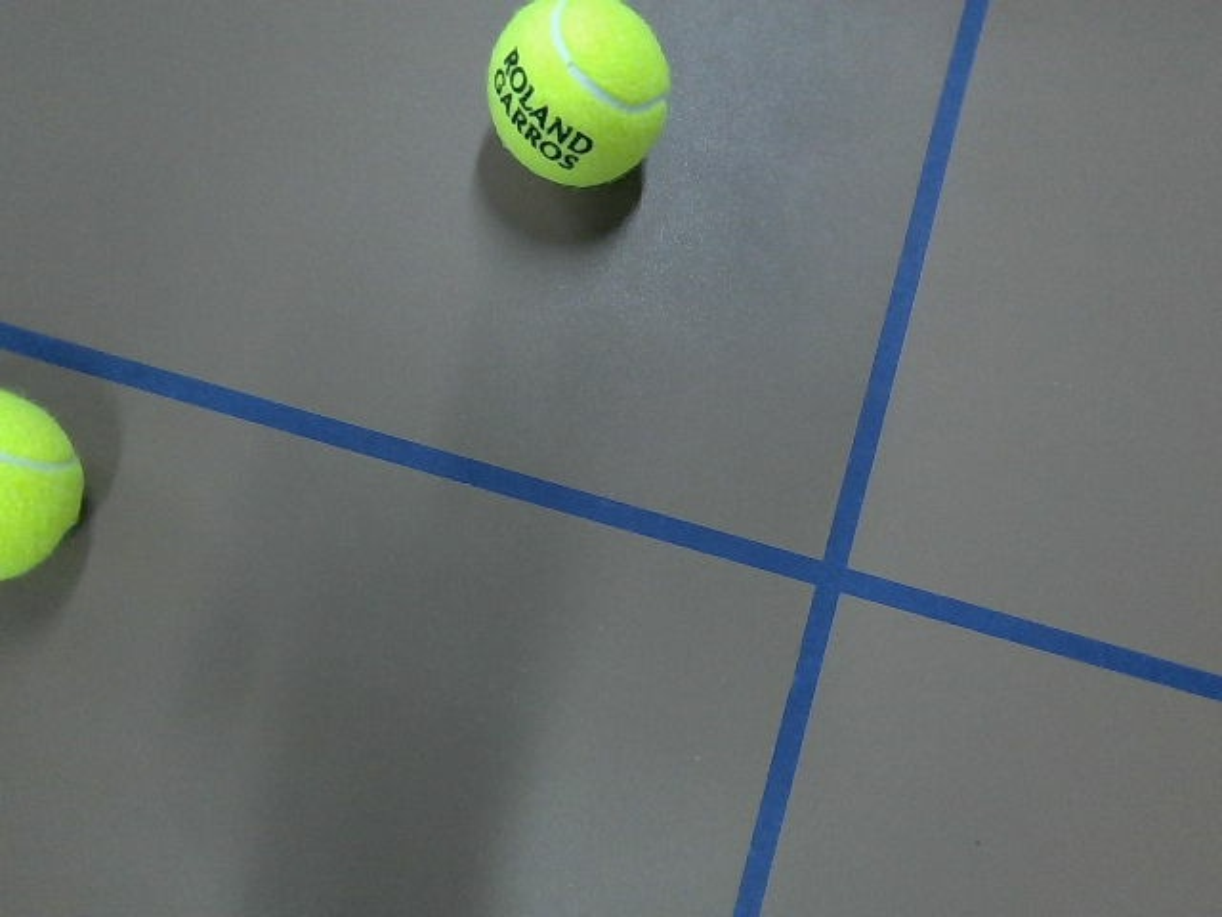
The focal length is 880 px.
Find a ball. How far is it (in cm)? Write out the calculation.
Position in the image: (579, 71)
Edges: (487, 93), (667, 93)
Size in the image = 667 - 487 = 180 px
True size ≈ 6.5 cm
Distance = focal length × true size / size in the image = 880 × 6.5 / 180 = 31.8 cm
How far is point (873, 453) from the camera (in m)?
0.36
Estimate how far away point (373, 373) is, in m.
0.35
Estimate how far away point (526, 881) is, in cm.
33.4
